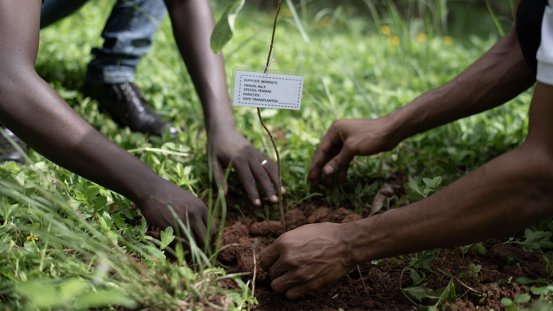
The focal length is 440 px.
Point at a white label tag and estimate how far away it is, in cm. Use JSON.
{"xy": [267, 90], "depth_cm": 60.1}
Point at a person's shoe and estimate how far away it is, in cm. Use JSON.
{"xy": [126, 106], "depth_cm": 102.5}
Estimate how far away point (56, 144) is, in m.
0.584
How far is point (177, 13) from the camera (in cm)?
84.3
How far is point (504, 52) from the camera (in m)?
0.712
